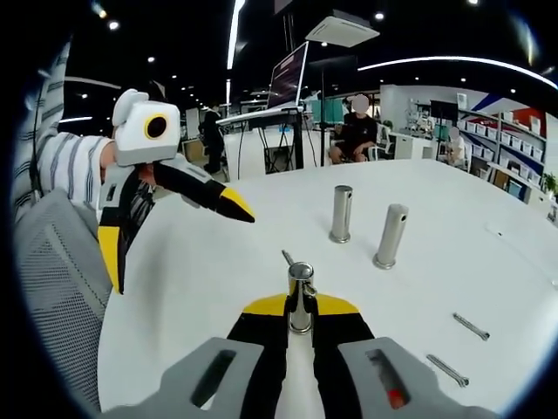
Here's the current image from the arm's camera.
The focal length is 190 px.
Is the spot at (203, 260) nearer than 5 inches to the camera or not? no
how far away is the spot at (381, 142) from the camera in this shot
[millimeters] 3031 millimeters
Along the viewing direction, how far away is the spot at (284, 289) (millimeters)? 156 millimeters
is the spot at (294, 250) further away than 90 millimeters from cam yes
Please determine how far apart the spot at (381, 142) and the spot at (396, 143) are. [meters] 0.300 meters
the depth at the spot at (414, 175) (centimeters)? 45.9 centimeters
